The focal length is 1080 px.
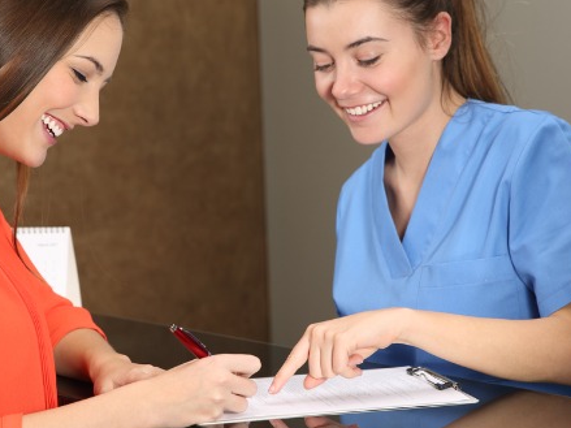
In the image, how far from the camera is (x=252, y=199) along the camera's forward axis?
4705 mm

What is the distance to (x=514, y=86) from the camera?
3.55 m

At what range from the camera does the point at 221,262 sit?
4.63 metres

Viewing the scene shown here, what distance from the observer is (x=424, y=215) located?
184cm

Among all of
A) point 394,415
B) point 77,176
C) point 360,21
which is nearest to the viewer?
point 394,415

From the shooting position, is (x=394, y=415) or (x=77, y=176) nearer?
(x=394, y=415)

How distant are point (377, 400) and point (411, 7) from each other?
833 mm

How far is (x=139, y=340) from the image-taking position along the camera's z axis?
1867 mm

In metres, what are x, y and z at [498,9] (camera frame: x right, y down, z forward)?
(0.71, -0.68, 3.61)

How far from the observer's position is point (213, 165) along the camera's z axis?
4559mm

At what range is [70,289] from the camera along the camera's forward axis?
6.87 ft

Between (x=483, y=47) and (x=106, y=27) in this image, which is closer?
(x=106, y=27)

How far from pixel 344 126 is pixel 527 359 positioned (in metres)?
2.70

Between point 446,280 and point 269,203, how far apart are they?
296 centimetres

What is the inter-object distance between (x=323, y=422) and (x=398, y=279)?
2.13 ft

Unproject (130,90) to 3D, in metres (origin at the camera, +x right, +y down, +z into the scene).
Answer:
(-0.61, -0.49, 4.22)

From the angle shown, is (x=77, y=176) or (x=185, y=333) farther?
(x=77, y=176)

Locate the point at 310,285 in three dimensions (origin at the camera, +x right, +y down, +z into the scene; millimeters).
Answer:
(103, 299, 4523)

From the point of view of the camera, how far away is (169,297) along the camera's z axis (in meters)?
4.47

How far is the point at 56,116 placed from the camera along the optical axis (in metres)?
1.38

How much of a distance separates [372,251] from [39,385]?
78 centimetres

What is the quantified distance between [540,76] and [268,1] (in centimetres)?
148

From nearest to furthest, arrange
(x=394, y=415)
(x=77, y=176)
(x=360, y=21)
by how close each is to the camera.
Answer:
(x=394, y=415), (x=360, y=21), (x=77, y=176)
